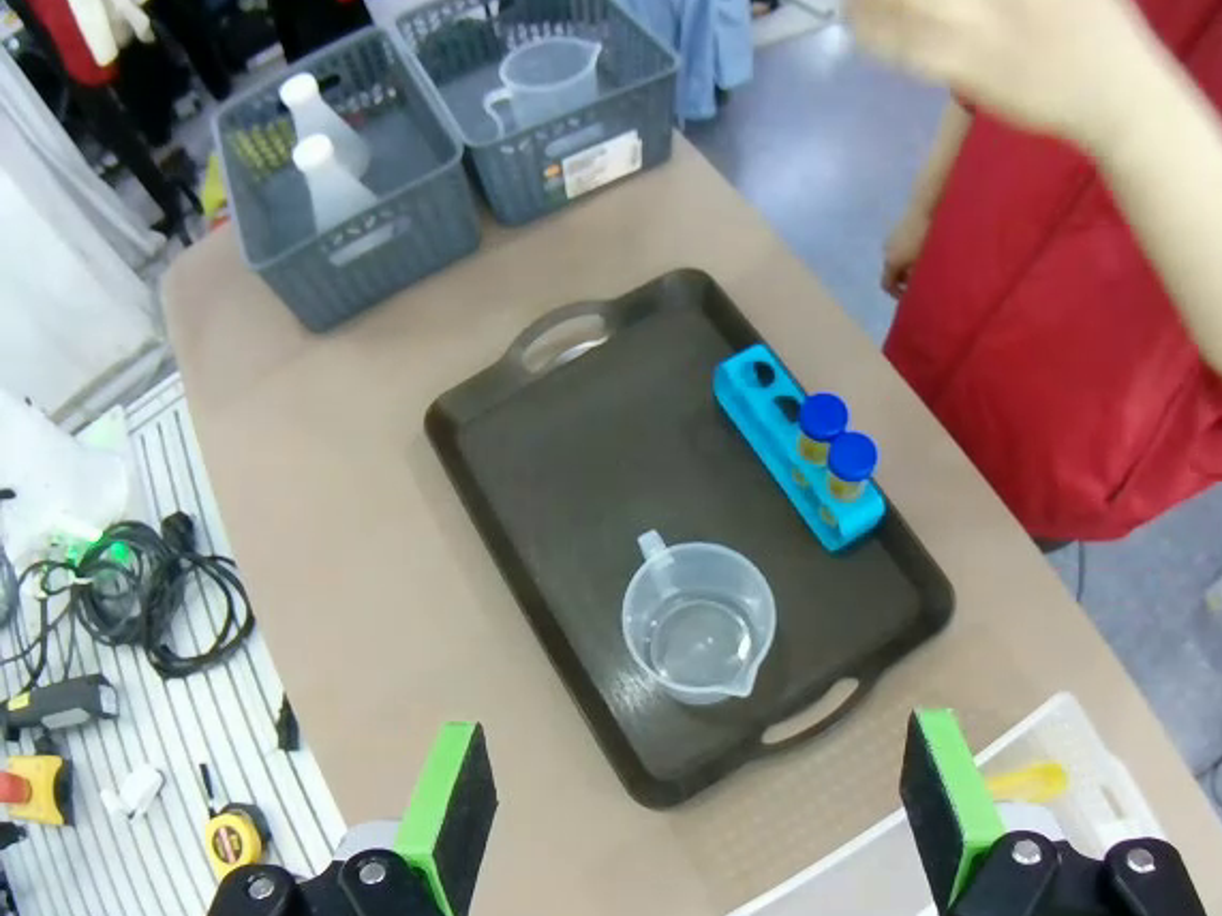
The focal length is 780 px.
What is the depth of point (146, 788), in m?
0.646
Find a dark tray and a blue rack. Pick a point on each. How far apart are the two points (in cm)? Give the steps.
Dark tray: at (591, 439), depth ≈ 64.9 cm
Blue rack: at (758, 392), depth ≈ 59.4 cm
Offset in the image plane ≈ 13.9 cm
Depth offset = 64.9 - 59.4 = 5.5 cm
Distance = √(offset in the image plane² + depth offset²) = √(13.9² + 5.5²) = 14.9 cm
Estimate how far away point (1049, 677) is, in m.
0.567
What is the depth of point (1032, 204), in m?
0.497
